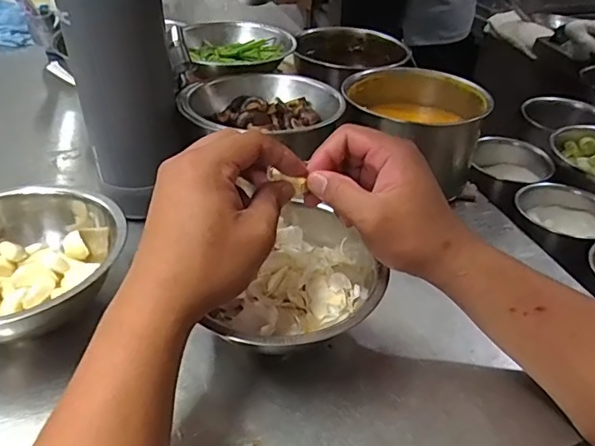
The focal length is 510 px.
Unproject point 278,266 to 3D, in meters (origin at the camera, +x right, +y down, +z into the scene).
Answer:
(-0.016, 0.037, 0.440)

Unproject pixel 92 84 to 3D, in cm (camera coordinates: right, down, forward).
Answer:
(-19.3, -13.1, 49.5)

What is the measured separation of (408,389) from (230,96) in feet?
1.223

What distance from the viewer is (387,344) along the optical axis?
433 mm

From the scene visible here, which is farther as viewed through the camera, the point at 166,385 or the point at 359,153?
the point at 359,153

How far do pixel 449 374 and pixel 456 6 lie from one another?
0.957 m

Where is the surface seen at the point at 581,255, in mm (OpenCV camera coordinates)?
(300, 34, 518)

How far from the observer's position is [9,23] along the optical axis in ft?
3.395

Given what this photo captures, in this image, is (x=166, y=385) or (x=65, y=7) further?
(x=65, y=7)

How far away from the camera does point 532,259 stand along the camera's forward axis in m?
0.540

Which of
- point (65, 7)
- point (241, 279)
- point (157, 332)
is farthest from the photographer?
point (65, 7)

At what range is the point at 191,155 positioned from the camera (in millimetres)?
328

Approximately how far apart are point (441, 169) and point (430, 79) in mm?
126

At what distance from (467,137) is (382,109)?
143mm

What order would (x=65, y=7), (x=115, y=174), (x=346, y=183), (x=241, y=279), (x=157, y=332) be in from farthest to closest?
(x=115, y=174) > (x=65, y=7) > (x=346, y=183) > (x=241, y=279) > (x=157, y=332)

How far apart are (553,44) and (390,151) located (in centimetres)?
121.8

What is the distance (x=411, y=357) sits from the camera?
42.4 centimetres

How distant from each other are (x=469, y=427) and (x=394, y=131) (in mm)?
313

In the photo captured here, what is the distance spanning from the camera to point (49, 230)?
0.460 m

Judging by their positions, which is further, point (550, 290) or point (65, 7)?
point (65, 7)

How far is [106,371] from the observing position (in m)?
0.284

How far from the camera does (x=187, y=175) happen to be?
0.320 metres

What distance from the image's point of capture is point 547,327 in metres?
0.345
